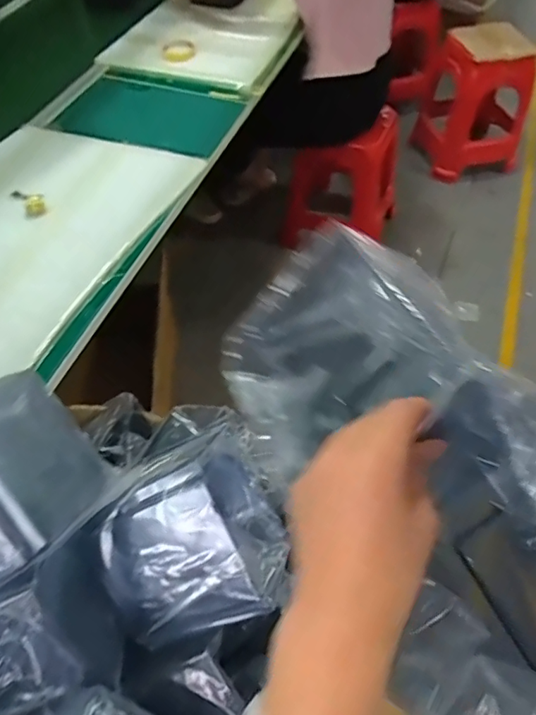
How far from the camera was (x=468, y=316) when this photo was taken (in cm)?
188.0

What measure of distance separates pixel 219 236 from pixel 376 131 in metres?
0.796

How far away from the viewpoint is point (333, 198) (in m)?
2.109

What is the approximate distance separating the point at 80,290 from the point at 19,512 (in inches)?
23.70

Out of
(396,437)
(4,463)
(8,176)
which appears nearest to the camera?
(396,437)

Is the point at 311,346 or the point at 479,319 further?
the point at 479,319

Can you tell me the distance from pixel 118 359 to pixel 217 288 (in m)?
1.120

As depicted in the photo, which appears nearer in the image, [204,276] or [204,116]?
[204,116]

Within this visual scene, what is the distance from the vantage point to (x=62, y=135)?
1194 mm

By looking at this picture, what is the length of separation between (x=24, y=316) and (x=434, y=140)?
6.756 feet

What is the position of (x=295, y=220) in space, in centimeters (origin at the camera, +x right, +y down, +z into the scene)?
(10.6, -53.5, 208.3)

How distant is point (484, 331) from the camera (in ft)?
6.167

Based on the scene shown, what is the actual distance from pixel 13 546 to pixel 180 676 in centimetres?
21.1

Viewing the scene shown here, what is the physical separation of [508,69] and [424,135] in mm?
454

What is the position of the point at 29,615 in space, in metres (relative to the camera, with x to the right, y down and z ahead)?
(-0.187, 0.203, 0.420)

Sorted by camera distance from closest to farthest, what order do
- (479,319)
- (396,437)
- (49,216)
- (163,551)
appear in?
(396,437)
(163,551)
(49,216)
(479,319)

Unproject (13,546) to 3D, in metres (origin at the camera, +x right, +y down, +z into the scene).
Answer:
(-0.194, 0.144, 0.407)

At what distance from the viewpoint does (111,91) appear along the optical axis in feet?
4.504

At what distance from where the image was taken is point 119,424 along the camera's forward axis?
825mm

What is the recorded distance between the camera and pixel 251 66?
1414mm

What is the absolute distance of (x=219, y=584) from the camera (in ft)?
1.560

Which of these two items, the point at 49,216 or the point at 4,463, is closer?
the point at 4,463

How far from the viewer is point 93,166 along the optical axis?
1.125 meters
